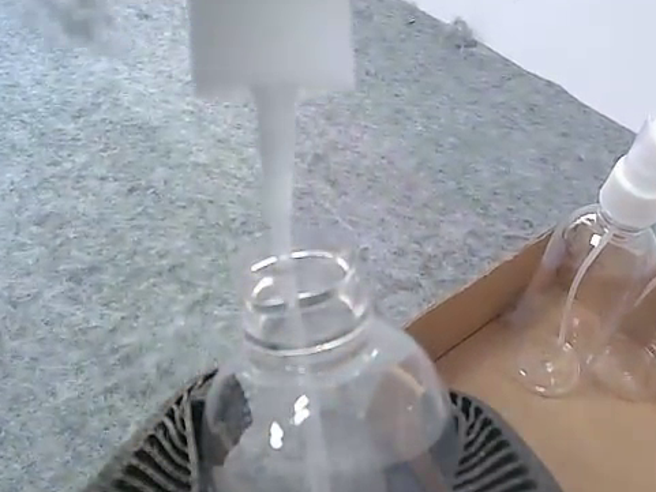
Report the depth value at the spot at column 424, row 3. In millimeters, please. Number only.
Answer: 609
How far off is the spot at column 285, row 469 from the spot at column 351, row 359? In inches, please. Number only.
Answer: 0.8
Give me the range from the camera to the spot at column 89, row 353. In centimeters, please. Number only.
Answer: 30.5
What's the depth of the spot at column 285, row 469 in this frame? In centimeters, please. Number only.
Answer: 10.4
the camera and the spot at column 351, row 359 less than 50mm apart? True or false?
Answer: false
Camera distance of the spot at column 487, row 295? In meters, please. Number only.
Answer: 0.306
